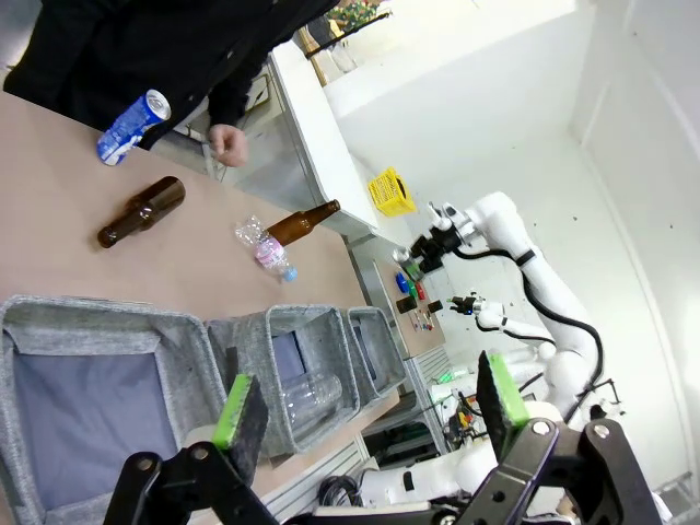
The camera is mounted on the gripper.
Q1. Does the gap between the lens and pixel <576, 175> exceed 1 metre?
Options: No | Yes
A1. Yes

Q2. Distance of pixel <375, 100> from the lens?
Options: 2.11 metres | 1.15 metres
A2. 2.11 metres

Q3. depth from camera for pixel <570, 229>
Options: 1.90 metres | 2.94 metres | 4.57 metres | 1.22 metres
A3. 2.94 metres

